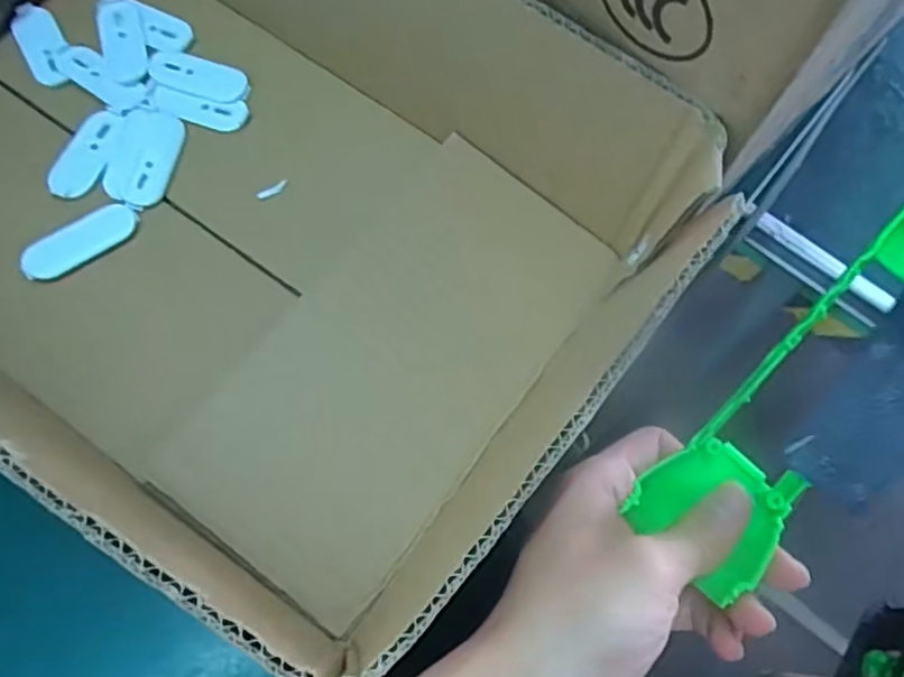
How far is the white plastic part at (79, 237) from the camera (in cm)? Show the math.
Edges: (22, 272), (137, 212)
True span ≈ 5.6 cm
Span in pixels = √((137 − 22)² + (272 − 212)²) = 130 px
Focal length ≈ 700 px
Distance from the camera = focal length × true span / span in pixels = 700 × 5.6 / 130 = 30.2 cm
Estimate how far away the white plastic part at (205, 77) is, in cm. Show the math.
Edges: (149, 61), (248, 91)
True span ≈ 5.0 cm
Span in pixels = √((248 − 149)² + (91 − 61)²) = 103 px
Distance from the camera = focal length × true span / span in pixels = 700 × 5.0 / 103 = 34.0 cm
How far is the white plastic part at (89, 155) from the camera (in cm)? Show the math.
Edges: (115, 113), (58, 197)
True span ≈ 4.7 cm
Span in pixels = √((115 − 58)² + (197 − 113)²) = 102 px
Distance from the camera = focal length × true span / span in pixels = 700 × 4.7 / 102 = 32.3 cm
